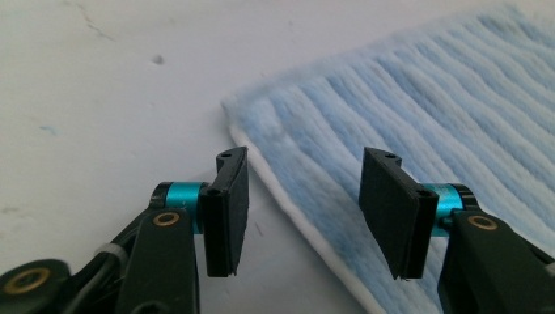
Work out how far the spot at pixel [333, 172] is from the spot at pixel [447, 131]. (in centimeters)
7.2 cm
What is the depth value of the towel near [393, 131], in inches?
5.6 in
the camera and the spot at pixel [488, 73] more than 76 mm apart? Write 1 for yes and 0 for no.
1
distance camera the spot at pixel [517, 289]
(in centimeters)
5.0 cm
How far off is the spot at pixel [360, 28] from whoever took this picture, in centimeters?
18.8 cm
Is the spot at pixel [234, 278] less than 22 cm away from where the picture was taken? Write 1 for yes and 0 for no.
1
